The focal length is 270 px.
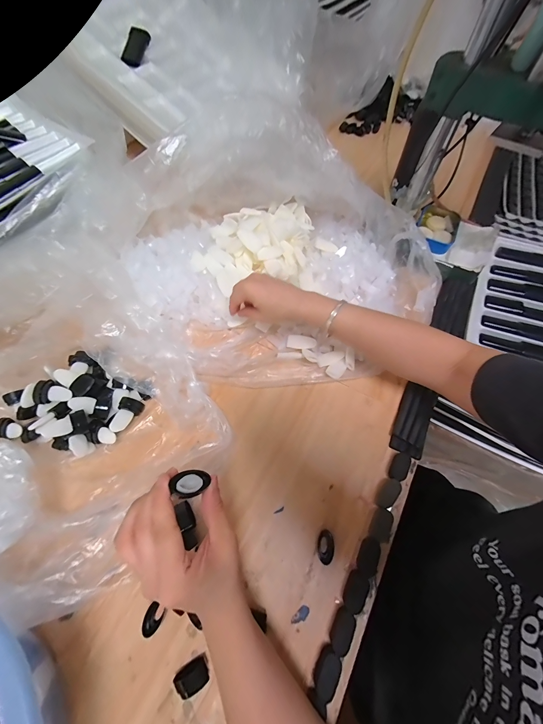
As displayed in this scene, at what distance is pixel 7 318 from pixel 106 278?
0.141m

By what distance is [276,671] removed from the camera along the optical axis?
0.237 m

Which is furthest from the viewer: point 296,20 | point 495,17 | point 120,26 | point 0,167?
point 120,26

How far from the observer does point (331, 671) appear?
270 millimetres

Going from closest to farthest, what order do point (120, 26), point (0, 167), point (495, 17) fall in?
point (495, 17) < point (0, 167) < point (120, 26)

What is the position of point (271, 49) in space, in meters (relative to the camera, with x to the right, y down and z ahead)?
(0.000, -0.656, 0.558)

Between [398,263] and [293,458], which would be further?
[398,263]

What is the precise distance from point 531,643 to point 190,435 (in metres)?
0.373

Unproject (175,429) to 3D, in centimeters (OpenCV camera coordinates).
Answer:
(-14.2, 10.0, 39.3)

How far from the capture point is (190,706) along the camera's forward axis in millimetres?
274

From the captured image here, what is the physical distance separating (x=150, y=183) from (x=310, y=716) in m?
0.679

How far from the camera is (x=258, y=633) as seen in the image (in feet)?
0.797

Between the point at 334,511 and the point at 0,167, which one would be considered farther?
the point at 0,167

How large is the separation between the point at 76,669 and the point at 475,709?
0.376 meters

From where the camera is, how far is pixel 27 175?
17.33 inches

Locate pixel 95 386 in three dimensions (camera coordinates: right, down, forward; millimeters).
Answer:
(-271, 38, 410)

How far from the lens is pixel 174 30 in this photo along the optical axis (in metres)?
0.648

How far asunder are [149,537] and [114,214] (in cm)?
52.2

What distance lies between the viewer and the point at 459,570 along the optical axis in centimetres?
33.1

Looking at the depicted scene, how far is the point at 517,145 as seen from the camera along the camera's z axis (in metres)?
0.355

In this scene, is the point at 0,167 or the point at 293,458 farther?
the point at 0,167

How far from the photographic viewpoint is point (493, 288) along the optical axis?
53.1cm

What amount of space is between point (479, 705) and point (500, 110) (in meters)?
0.595
